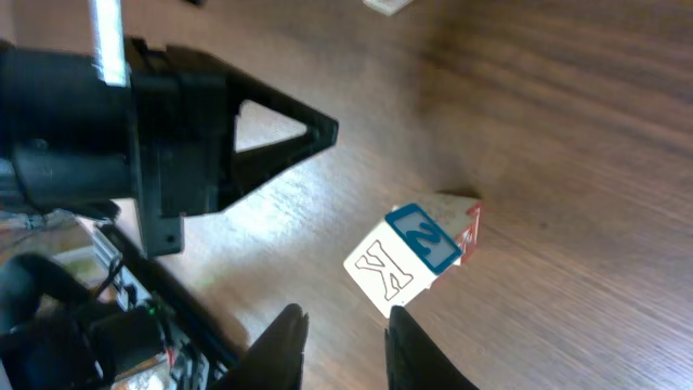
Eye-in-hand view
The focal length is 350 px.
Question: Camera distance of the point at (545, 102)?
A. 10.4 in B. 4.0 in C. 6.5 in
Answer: C. 6.5 in

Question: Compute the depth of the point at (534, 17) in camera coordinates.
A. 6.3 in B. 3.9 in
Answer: A. 6.3 in

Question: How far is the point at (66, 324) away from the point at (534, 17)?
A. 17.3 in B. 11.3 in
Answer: A. 17.3 in

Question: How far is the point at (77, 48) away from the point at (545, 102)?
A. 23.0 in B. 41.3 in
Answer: A. 23.0 in

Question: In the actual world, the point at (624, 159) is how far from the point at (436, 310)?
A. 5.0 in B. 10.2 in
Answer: A. 5.0 in

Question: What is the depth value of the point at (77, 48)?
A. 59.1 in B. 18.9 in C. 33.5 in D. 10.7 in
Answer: B. 18.9 in

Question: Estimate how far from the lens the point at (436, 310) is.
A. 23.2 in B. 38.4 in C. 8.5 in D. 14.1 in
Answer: C. 8.5 in

